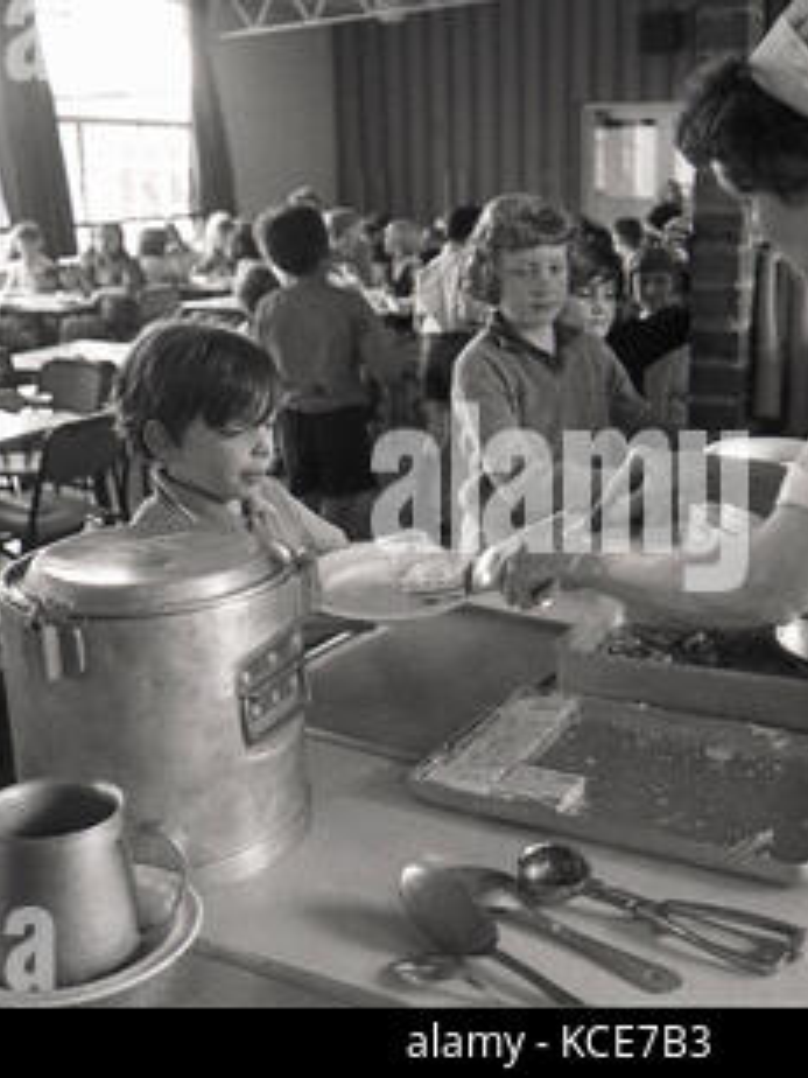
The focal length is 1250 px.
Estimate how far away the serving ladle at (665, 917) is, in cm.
91.7
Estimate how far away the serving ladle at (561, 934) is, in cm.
89.7
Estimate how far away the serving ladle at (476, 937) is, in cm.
89.7
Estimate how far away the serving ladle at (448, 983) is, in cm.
85.9
